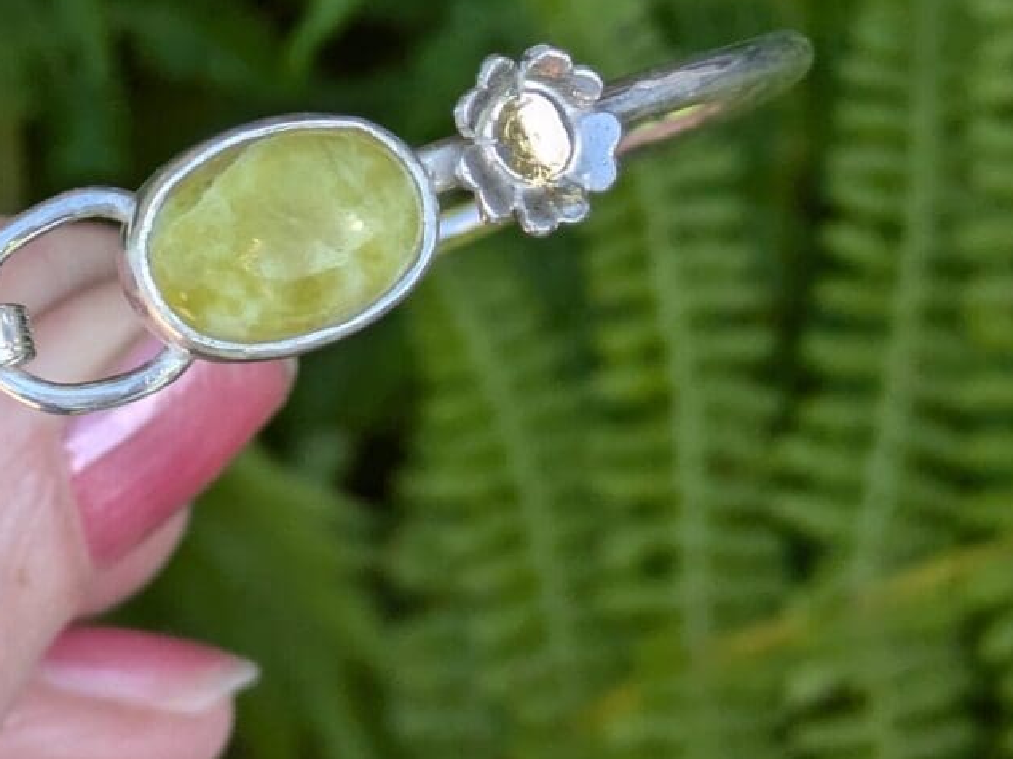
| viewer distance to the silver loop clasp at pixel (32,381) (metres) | 0.13 |
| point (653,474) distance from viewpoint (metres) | 0.18 |
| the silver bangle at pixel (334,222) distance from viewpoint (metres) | 0.13 |
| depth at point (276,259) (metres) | 0.13 |
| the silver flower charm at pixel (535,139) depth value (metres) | 0.13 |
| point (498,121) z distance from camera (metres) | 0.13 |
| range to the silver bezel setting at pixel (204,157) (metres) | 0.13 |
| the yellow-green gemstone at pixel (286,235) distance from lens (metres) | 0.13 |
